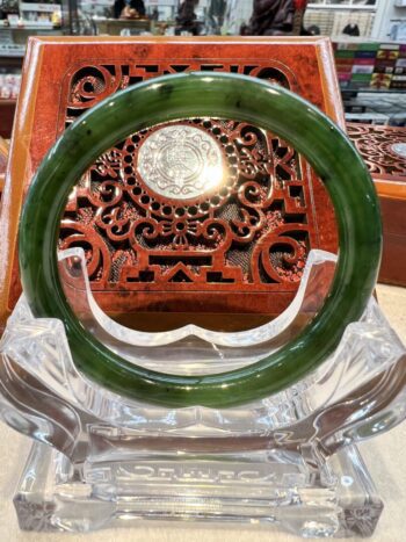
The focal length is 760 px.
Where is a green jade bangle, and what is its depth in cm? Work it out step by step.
Position in the image: (179, 107)
Endpoints: (19, 232), (381, 229)
Size in pixels = √((381 - 19)² + (232 - 229)²) = 362 px
True size ≈ 7.4 cm
Depth = focal length · true size / size in pixels = 760 · 7.4 / 362 = 15.5 cm
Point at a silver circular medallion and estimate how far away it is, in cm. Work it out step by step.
Position in the image: (181, 163)
Endpoints: (138, 156), (223, 168)
Size in pixels = √((223 - 138)² + (168 - 156)²) = 86 px
True size ≈ 2.4 cm
Depth = focal length · true size / size in pixels = 760 · 2.4 / 86 = 21.2 cm
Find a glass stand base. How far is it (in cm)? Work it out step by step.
Position in the image: (195, 489)
Endpoints: (21, 482), (379, 499)
Size in pixels = √((379 - 21)² + (499 - 482)²) = 358 px
True size ≈ 8.1 cm
Depth = focal length · true size / size in pixels = 760 · 8.1 / 358 = 17.2 cm
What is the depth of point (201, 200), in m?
0.214
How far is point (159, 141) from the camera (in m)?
0.217
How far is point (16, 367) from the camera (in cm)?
15.9
